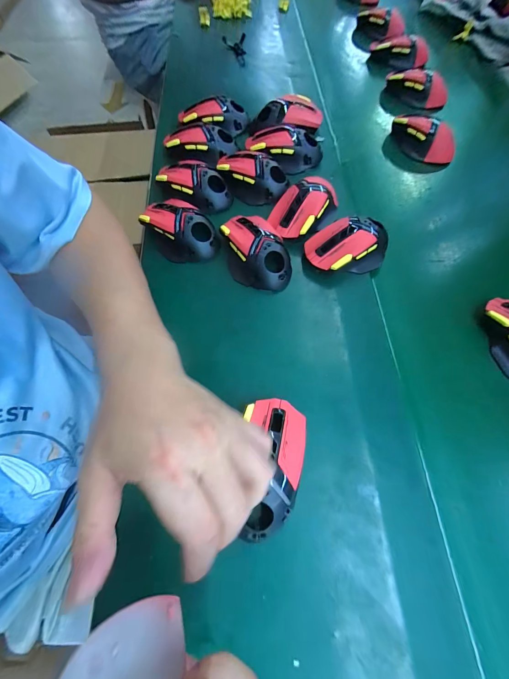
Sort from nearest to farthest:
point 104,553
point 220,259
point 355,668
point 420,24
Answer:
point 104,553, point 355,668, point 220,259, point 420,24

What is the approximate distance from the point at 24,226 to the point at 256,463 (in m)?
0.265

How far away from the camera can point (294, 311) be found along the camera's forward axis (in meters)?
0.339

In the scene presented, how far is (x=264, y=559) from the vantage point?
241 millimetres

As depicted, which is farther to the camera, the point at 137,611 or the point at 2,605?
the point at 2,605

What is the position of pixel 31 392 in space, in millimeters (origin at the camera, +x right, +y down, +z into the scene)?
(-219, 52, 279)

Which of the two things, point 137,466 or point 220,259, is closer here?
point 137,466

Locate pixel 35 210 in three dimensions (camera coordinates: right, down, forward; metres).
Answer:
(-0.182, -0.108, 0.237)

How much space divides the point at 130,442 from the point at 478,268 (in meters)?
1.085

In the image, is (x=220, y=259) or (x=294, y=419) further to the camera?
(x=220, y=259)

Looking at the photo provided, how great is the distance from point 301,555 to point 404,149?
0.612 metres

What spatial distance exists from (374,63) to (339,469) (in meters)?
0.812

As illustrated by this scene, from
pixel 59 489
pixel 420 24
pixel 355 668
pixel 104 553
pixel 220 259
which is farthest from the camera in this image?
pixel 420 24

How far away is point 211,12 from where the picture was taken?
0.669m

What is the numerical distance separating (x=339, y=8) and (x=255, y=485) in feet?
3.847

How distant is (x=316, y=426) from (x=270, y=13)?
0.951 metres

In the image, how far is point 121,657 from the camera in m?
0.136

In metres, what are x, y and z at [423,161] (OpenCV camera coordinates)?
(0.283, -0.298, 0.476)

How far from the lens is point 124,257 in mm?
276

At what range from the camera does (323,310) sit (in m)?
0.343

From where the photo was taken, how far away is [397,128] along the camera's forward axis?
1.608 feet

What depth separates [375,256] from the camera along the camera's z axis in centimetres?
36.1

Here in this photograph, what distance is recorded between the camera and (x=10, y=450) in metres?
0.260
